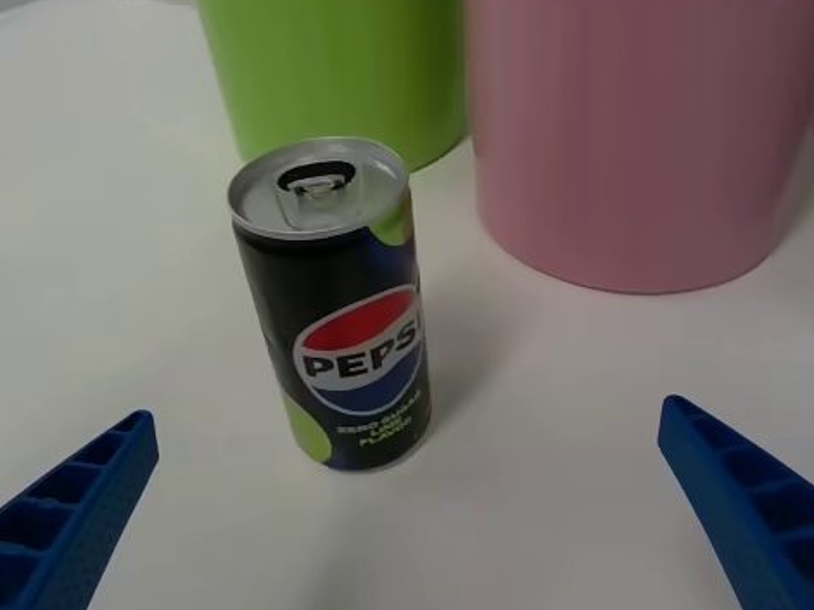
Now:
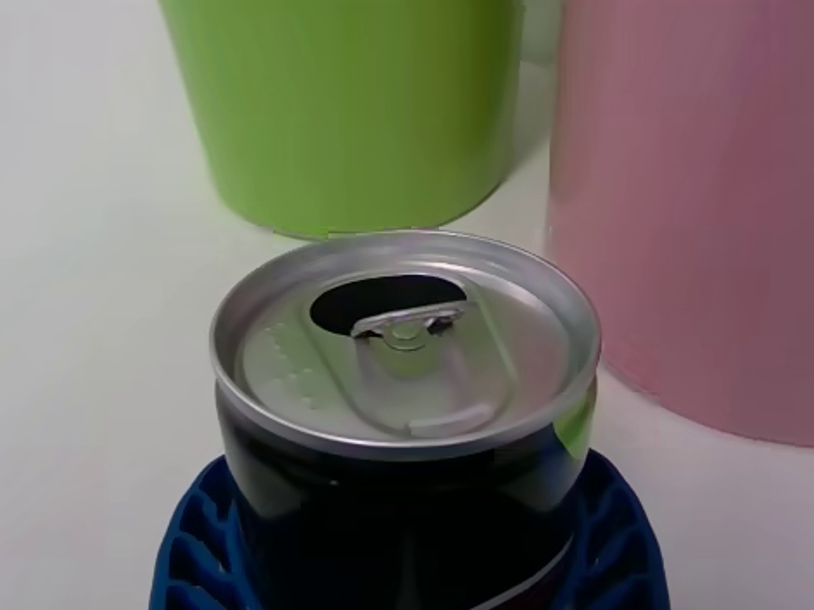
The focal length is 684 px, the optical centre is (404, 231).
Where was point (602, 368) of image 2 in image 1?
[506, 253]
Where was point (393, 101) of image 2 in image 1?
[360, 74]
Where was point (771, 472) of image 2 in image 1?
[612, 307]
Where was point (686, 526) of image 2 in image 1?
[547, 335]
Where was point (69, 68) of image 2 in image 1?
[127, 80]
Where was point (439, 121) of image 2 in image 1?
[396, 90]
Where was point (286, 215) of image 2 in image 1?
hidden
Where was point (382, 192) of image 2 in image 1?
hidden
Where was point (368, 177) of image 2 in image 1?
[347, 132]
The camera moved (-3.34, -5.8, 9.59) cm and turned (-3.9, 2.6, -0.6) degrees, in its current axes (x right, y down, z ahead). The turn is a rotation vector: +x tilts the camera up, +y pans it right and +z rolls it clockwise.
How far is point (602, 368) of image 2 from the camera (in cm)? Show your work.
Same point in image 1: (506, 253)
Lens distortion: small
Corrected for the turn = (506, 253) rotated by (3.9, -2.6, 0.6) degrees = (474, 207)
Parallax in y = 207 - 368 = -161 px
Pixels from centre = 207 - 231 = -24 px
Depth = (focal length × move down - pixels from centre × move ahead) / parallax = (684 × (-5.8) - (-24) × 9.59) / (-161) = (-3967.2 - (-230.16)) / (-161) = -3737.04 / (-161) = 23.2 cm
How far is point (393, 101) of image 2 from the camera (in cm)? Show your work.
Same point in image 1: (360, 74)
Lens distortion: small
Corrected for the turn = (360, 74) rotated by (3.9, -2.6, 0.6) degrees = (330, 23)
Parallax in y = 23 - 101 = -78 px
Pixels from centre = 23 - 231 = -208 px
Depth = (focal length × move down - pixels from centre × move ahead) / parallax = (684 × (-5.8) - (-208) × 9.59) / (-78) = (-3967.2 - (-1994.72)) / (-78) = -1972.48 / (-78) = 25.3 cm
